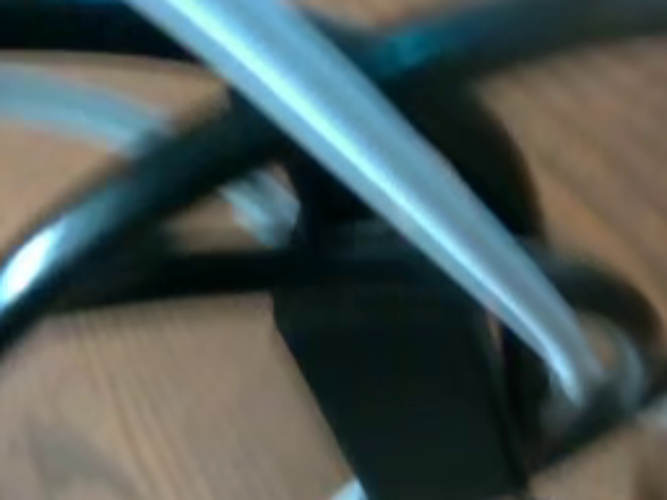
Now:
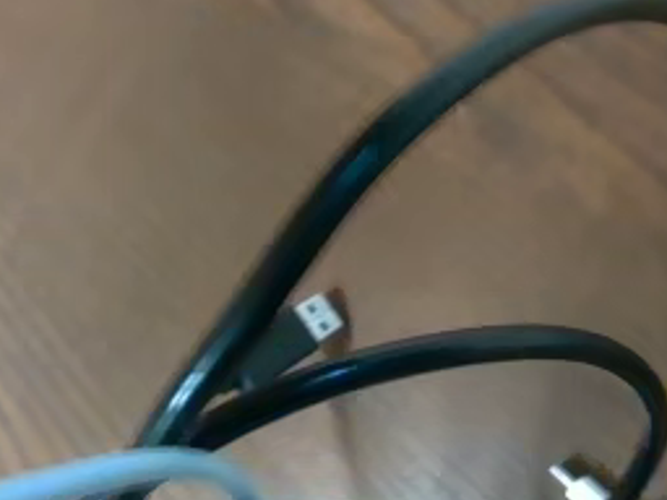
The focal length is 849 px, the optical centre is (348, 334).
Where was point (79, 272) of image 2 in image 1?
[302, 422]
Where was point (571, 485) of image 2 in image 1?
out of view
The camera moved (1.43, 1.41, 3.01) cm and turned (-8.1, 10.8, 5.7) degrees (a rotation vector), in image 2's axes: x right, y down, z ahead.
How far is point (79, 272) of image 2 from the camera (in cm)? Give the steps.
Match in image 1: (302, 422)
Lens distortion: small
Corrected for the turn = (302, 422) rotated by (8.1, -10.8, -5.7) degrees = (142, 315)
Shift in x = 142 - 79 = 63 px
Pixels from centre = 142 - 348 = -206 px
Depth = (focal length × move right - pixels from centre × move ahead) / shift = (849 × 1.43 - (-206) × 3.01) / 63 = (1214.07 - (-620.06)) / 63 = 1834.13 / 63 = 29.1 cm
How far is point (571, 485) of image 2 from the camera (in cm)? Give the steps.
Match in image 1: out of view, so can't triangulate
Estimated depth ≈ 21.1 cm
